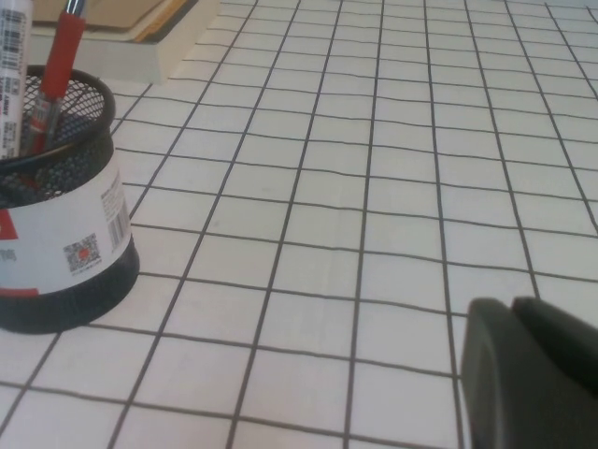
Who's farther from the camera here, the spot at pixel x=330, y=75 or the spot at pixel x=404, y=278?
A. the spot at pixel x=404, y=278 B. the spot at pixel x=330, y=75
B.
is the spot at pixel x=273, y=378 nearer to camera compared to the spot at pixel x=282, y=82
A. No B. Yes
B.
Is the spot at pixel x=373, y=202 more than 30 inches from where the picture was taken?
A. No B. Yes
A.
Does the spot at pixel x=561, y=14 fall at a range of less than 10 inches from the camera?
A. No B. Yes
A.
